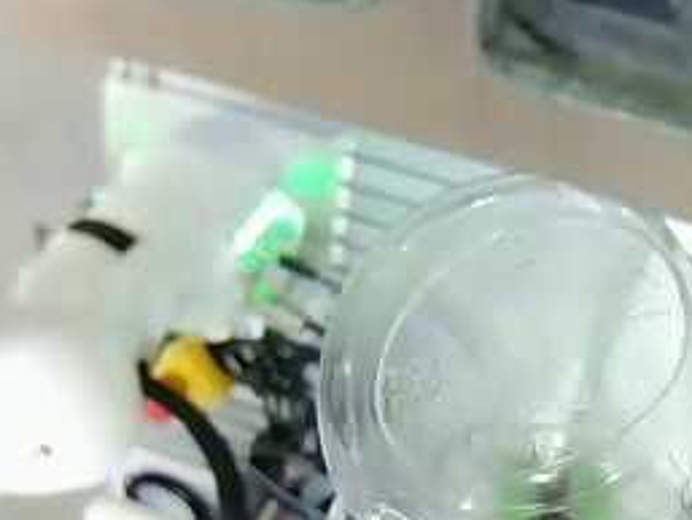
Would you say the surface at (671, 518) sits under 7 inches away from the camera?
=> Yes
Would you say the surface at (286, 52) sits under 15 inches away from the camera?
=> No
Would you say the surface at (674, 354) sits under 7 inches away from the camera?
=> Yes
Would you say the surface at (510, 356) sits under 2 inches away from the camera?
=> No
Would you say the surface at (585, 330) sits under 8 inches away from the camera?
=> Yes
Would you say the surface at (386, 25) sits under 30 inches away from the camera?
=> Yes
